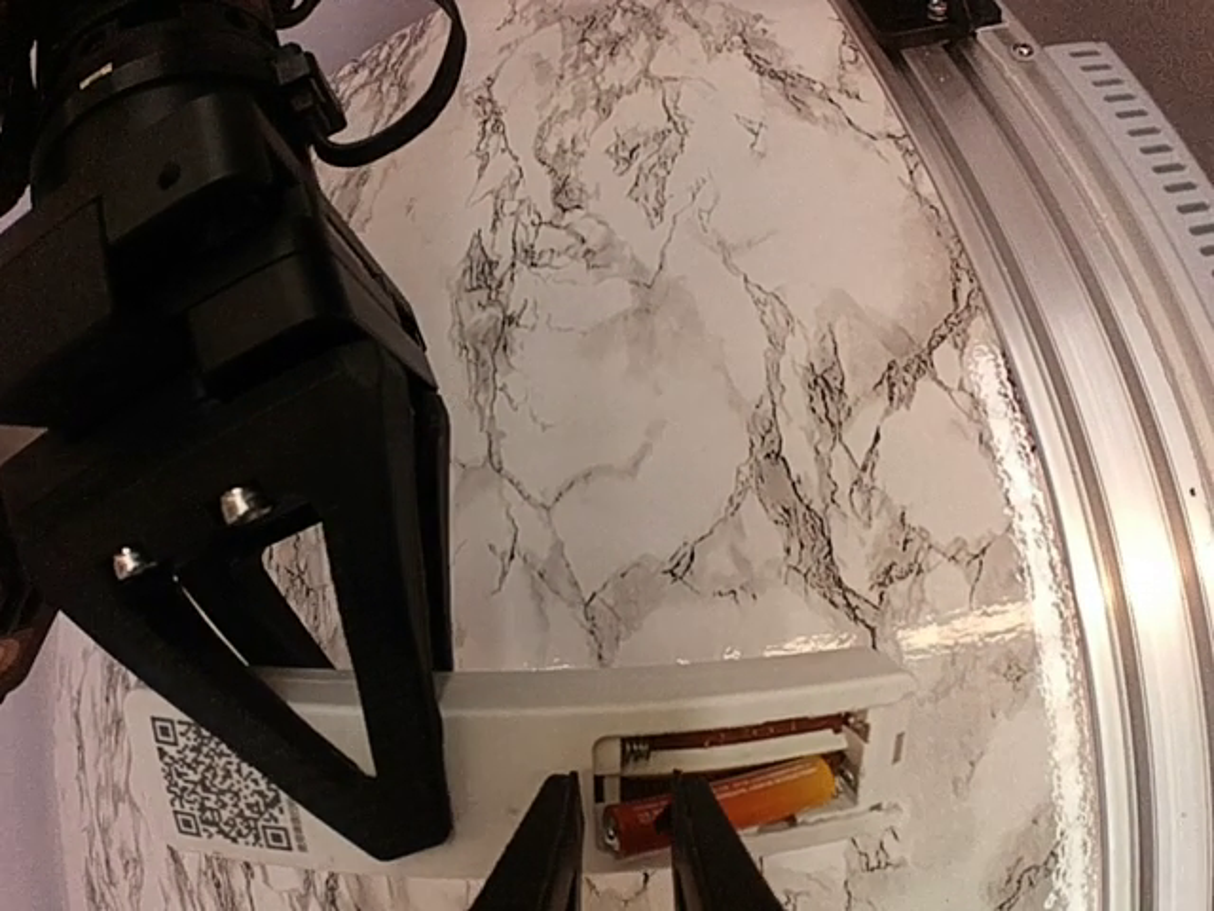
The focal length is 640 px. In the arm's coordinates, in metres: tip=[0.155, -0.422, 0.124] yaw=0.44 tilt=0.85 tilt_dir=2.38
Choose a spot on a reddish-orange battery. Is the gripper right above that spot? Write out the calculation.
Reddish-orange battery: at (778, 792)
Going straight down, the gripper lands at: (638, 796)
Error right in the image ≈ 0.021 m
Error up in the image ≈ -0.002 m
Image right, in the arm's axes = (cos(yaw), sin(yaw)) = (cos(0.44), sin(0.44)) = (0.905, 0.426)
Image up, in the arm's axes = (-sin(yaw), cos(yaw)) = (-0.426, 0.905)
Move = error right * image right + error up * image up = 0.021 * (0.905, 0.426) + (-0.002) * (-0.426, 0.905) = (0.020, 0.007) m
Target = tip + move = (0.155, -0.422) + (0.020, 0.007) = (0.175, -0.415) m
Length of the move = sqrt(0.020^2 + 0.007^2) = 0.021 m
Lined up (within 0.02 m)? 0.021 >= 0.02, so no
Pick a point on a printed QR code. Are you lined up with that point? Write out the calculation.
Printed QR code: at (220, 798)
Going straight down, the gripper lands at: (638, 796)
Error right in the image ≈ -0.066 m
Error up in the image ≈ -0.006 m
Image right, in the arm's axes = (cos(yaw), sin(yaw)) = (cos(0.44), sin(0.44)) = (0.905, 0.426)
Image up, in the arm's axes = (-sin(yaw), cos(yaw)) = (-0.426, 0.905)
Move = error right * image right + error up * image up = -0.066 * (0.905, 0.426) + (-0.006) * (-0.426, 0.905) = (-0.057, -0.034) m
Target = tip + move = (0.155, -0.422) + (-0.057, -0.034) = (0.098, -0.456) m
Length of the move = sqrt((-0.057)^2 + (-0.034)^2) = 0.066 m
Lined up (within 0.02 m)? 0.066 >= 0.02, so no
